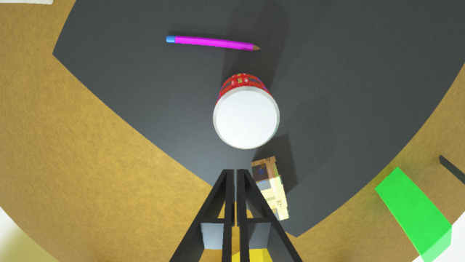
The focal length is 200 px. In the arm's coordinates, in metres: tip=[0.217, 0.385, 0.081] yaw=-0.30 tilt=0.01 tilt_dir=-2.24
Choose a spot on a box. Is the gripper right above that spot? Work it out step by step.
Box: at (271, 185)
Where the gripper would land: (235, 99)
Offset right in the image ≈ 0.056 m
Offset up in the image ≈ -0.153 m
Image right, in the arm's axes = (cos(yaw), sin(yaw)) = (cos(-0.30), sin(-0.30)) = (0.955, -0.296)
Image up, in the arm's axes = (-sin(yaw), cos(yaw)) = (0.296, 0.955)
Move = offset right * image right + offset up * image up = 0.056 * (0.955, -0.296) + (-0.153) * (0.296, 0.955) = (0.008, -0.163) m
Goal = tip + move = (0.217, 0.385) + (0.008, -0.163) = (0.225, 0.222) m
Length of the move = sqrt(0.008^2 + (-0.163)^2) = 0.163 m
Lined up (within 0.02 m)? 0.163 >= 0.02, so no
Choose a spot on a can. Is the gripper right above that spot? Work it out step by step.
Can: at (245, 113)
Where the gripper would land: (235, 99)
Offset right in the image ≈ 0.011 m
Offset up in the image ≈ -0.016 m
Image right, in the arm's axes = (cos(yaw), sin(yaw)) = (cos(-0.30), sin(-0.30)) = (0.955, -0.296)
Image up, in the arm's axes = (-sin(yaw), cos(yaw)) = (0.296, 0.955)
Move = offset right * image right + offset up * image up = 0.011 * (0.955, -0.296) + (-0.016) * (0.296, 0.955) = (0.006, -0.019) m
Goal = tip + move = (0.217, 0.385) + (0.006, -0.019) = (0.223, 0.366) m
Length of the move = sqrt(0.006^2 + (-0.019)^2) = 0.01992 m
Lined up (within 0.02 m)? 0.01992 < 0.02, so yes
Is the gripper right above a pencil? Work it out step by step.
Pencil: at (212, 42)
Where the gripper would land: (235, 99)
Offset right in the image ≈ -0.032 m
Offset up in the image ≈ 0.060 m
Image right, in the arm's axes = (cos(yaw), sin(yaw)) = (cos(-0.30), sin(-0.30)) = (0.955, -0.296)
Image up, in the arm's axes = (-sin(yaw), cos(yaw)) = (0.296, 0.955)
Move = offset right * image right + offset up * image up = -0.032 * (0.955, -0.296) + 0.060 * (0.296, 0.955) = (-0.013, 0.067) m
Goal = tip + move = (0.217, 0.385) + (-0.013, 0.067) = (0.204, 0.452) m
Length of the move = sqrt((-0.013)^2 + 0.067^2) = 0.068 m
Lined up (within 0.02 m)? 0.068 >= 0.02, so no
